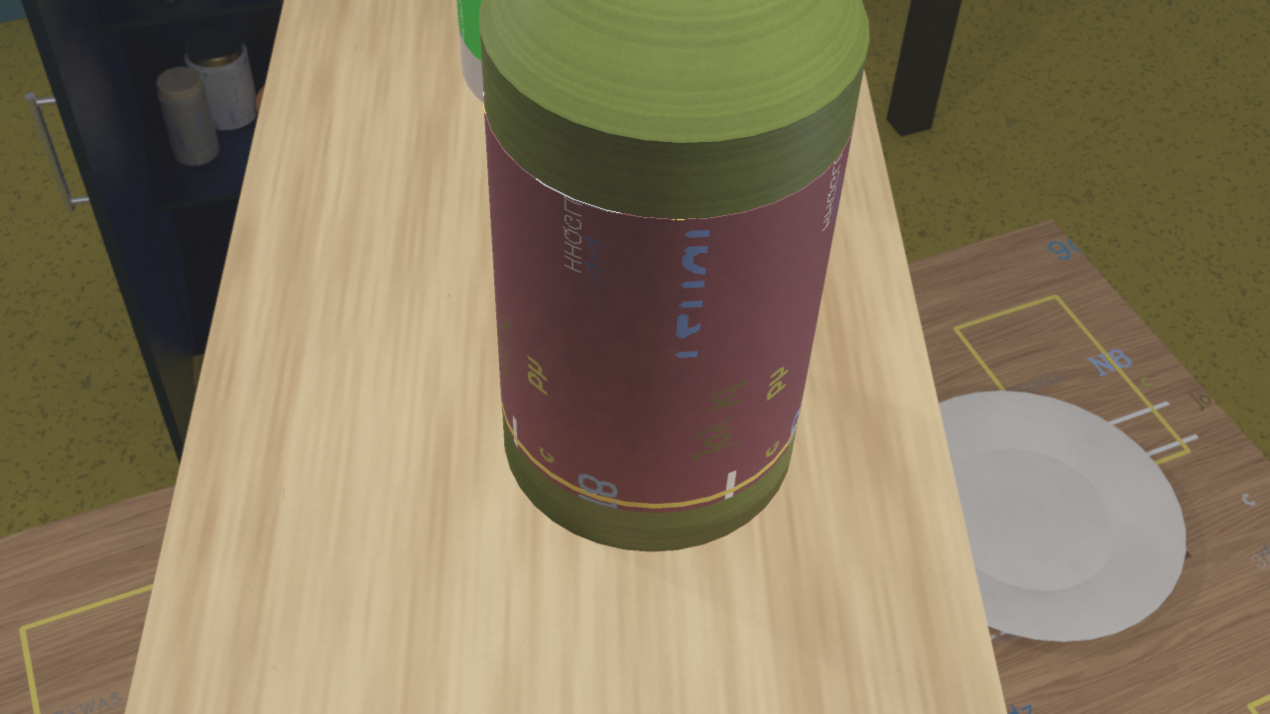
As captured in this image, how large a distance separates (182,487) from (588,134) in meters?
0.15

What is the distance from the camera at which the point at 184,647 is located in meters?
0.30

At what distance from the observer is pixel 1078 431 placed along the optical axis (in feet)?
3.23

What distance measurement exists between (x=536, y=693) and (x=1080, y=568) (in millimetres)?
700

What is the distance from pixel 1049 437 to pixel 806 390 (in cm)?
68.1

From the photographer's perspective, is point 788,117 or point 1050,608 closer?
point 788,117

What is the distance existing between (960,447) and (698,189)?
0.78 metres

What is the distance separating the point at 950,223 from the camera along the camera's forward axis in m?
2.49

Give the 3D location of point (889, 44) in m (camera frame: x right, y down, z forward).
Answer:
(0.503, -0.619, 2.831)

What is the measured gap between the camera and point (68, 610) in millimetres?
879

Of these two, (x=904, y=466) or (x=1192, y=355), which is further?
(x=1192, y=355)

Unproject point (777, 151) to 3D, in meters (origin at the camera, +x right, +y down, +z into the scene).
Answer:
(0.023, -0.034, 0.235)

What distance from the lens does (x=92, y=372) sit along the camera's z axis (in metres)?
2.21

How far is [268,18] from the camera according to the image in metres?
2.10

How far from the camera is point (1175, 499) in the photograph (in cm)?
94.4

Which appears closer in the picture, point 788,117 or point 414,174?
point 788,117

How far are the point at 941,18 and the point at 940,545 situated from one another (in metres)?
2.27

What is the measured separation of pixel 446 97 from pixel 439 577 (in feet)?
0.54

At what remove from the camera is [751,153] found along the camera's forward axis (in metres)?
0.23

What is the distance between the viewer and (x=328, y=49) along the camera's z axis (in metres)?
0.43

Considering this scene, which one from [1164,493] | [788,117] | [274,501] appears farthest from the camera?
[1164,493]

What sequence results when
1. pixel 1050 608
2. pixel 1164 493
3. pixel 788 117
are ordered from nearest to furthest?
pixel 788 117 → pixel 1050 608 → pixel 1164 493

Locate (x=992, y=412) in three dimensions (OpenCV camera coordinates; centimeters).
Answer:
(24.8, 3.8, 99.2)
